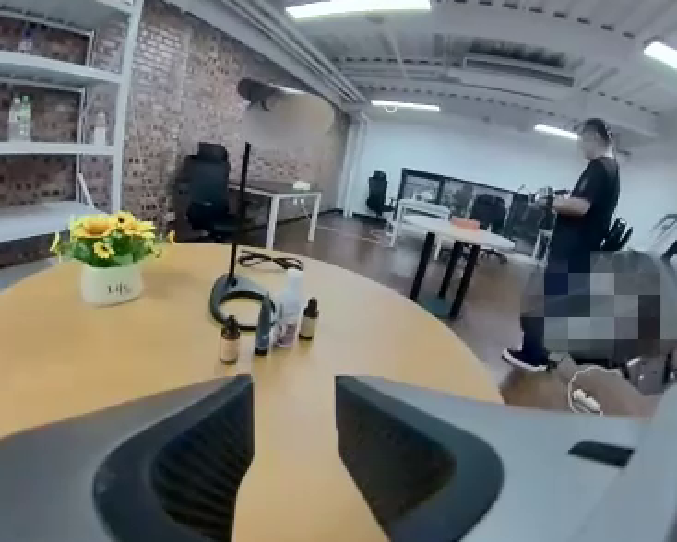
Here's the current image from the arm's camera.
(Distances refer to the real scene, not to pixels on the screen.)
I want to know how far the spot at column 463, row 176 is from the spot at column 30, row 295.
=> Looks like 20.3 feet.
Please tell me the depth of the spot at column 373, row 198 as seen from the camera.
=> Roughly 19.4 feet from the viewpoint.
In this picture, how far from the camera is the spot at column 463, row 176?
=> The depth is 17.4 feet.
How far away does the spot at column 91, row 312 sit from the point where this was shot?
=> Maybe 1.3 feet.
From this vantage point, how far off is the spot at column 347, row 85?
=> About 13.8 feet from the camera.
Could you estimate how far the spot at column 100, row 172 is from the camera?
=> Close to 5.2 feet.
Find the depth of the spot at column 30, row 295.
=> 1.2 feet.
